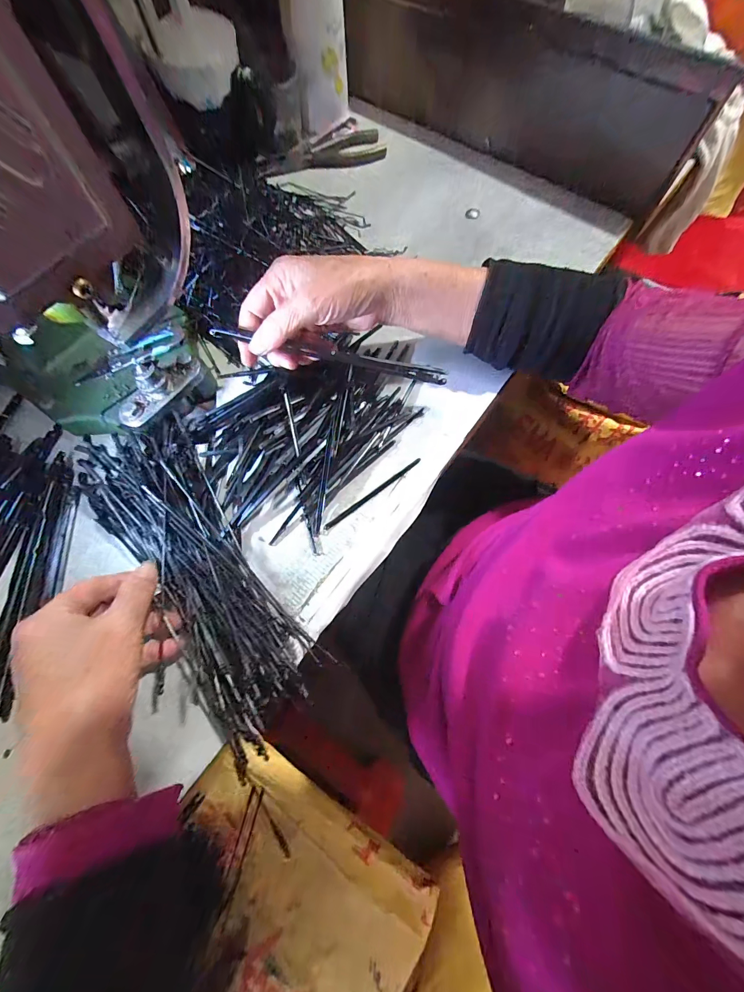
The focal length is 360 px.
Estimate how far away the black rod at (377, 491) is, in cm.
30.3
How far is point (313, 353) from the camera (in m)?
0.285
